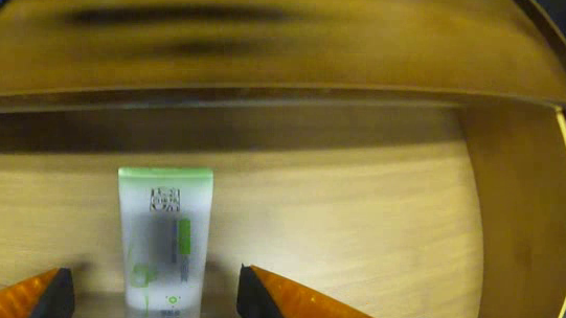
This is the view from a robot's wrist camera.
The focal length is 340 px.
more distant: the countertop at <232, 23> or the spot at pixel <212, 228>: the spot at pixel <212, 228>
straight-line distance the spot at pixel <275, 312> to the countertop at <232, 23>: 4.6in
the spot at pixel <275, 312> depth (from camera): 4.3in
